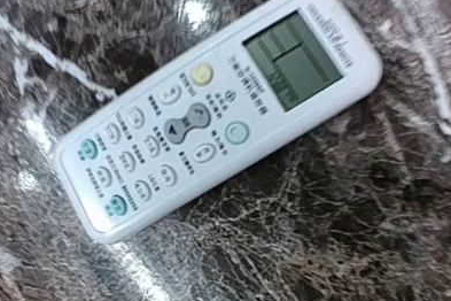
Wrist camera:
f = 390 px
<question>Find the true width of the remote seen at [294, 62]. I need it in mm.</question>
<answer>48 mm</answer>
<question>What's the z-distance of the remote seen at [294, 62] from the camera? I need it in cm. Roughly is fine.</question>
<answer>14 cm</answer>
